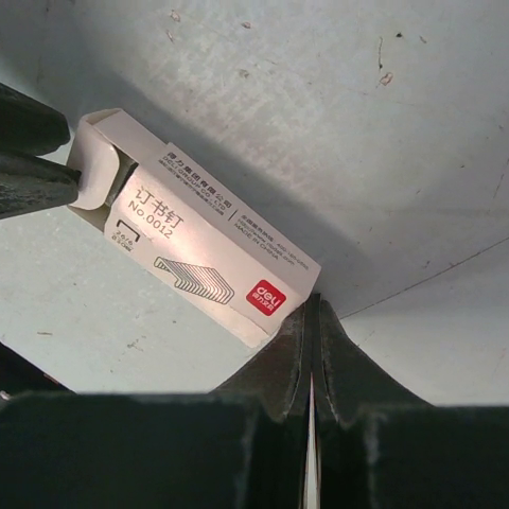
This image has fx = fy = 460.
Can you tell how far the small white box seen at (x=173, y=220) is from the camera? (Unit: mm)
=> 118
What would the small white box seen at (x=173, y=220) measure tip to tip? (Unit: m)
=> 0.071
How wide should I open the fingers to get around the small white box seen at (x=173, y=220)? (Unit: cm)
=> 3.1
